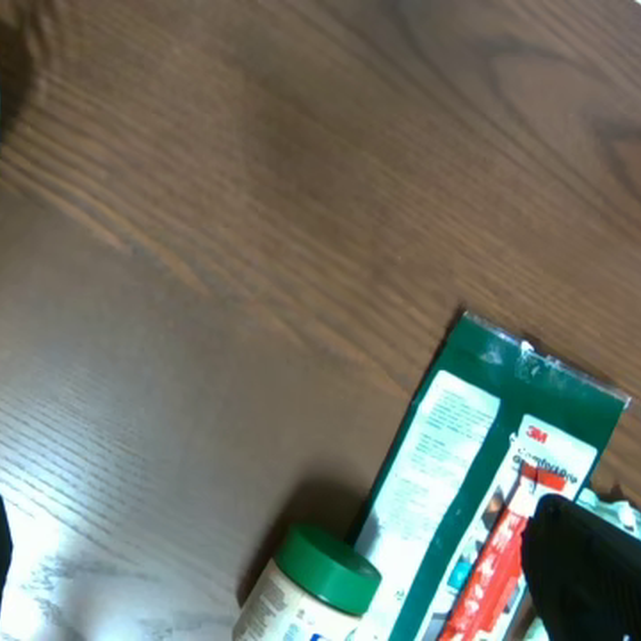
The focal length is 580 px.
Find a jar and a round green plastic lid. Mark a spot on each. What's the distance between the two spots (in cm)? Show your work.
Jar: pixel (312, 597), depth: about 33.8 cm
Round green plastic lid: pixel (319, 561), depth: about 34.1 cm
Difference across the image: about 2.0 cm
Depth difference = 34.1 - 33.8 = 0.3 cm
Total distance = sqrt(difference across the image^2 + depth difference^2) = sqrt(2.0^2 + 0.3^2) = 2.0 cm
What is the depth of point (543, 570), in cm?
8.8
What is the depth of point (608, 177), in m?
0.435
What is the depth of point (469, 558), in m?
0.401
